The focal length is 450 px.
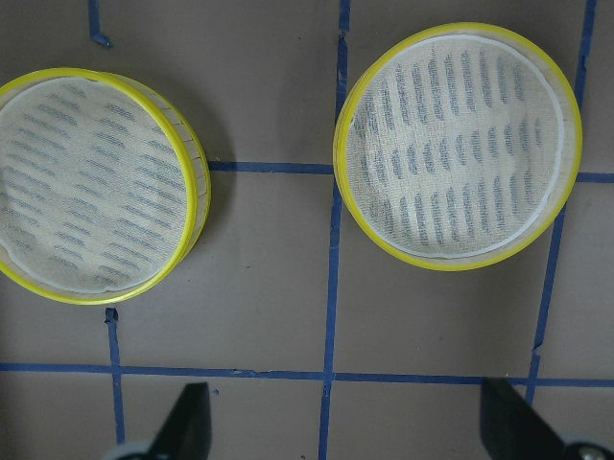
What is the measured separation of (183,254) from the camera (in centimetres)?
42.7

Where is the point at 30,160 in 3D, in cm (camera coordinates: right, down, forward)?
(-26.9, -6.7, 43.0)

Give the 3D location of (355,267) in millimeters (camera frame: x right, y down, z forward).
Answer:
(50, 41, 485)

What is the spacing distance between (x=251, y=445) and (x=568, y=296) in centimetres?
40.1

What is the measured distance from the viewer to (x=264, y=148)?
456 millimetres

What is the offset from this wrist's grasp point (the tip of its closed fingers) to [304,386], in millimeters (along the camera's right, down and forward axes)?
(-17, 124, 355)

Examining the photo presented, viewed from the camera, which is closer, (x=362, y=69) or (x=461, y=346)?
(x=362, y=69)

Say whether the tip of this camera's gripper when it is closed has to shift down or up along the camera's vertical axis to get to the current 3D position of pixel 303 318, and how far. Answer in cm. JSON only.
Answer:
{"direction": "down", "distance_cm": 4.1}

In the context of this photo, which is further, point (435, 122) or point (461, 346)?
point (461, 346)

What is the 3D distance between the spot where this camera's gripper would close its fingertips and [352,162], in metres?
0.300

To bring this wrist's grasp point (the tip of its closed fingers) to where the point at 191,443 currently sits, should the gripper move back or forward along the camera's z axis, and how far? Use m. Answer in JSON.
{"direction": "back", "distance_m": 0.037}

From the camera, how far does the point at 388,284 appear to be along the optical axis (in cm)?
48.9

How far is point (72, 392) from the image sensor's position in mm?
520

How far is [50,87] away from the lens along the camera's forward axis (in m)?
0.407

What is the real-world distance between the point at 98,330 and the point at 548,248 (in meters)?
0.504

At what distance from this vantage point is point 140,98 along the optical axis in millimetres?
383

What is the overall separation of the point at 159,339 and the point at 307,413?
19.1 centimetres

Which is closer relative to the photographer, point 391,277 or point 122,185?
point 122,185

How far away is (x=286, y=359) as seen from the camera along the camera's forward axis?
50.8cm

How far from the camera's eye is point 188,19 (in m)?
0.428

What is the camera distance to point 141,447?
53.6cm

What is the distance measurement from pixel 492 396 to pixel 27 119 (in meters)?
0.456

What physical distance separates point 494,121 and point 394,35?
0.418 ft

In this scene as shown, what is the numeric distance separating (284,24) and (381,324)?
1.078 ft

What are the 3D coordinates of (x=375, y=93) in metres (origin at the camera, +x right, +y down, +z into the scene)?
(0.063, -0.129, 0.421)
